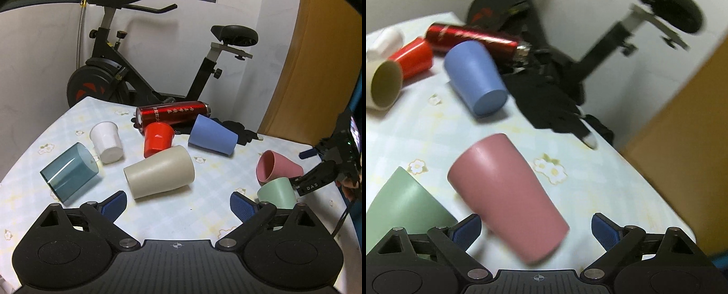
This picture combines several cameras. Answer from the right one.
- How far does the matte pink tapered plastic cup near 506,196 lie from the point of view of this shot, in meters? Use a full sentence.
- The matte pink tapered plastic cup near 506,196 lies at roughly 0.14 meters from the camera.
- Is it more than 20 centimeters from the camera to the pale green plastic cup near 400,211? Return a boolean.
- false
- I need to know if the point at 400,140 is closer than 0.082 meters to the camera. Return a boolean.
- false
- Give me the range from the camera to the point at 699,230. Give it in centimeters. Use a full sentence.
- The point at 699,230 sits 27 centimeters from the camera.
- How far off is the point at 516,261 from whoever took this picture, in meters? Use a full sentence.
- The distance between the lens and the point at 516,261 is 0.17 meters.
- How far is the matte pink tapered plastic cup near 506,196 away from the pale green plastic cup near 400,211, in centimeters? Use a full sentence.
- The segment joining the matte pink tapered plastic cup near 506,196 and the pale green plastic cup near 400,211 has a length of 8 centimeters.
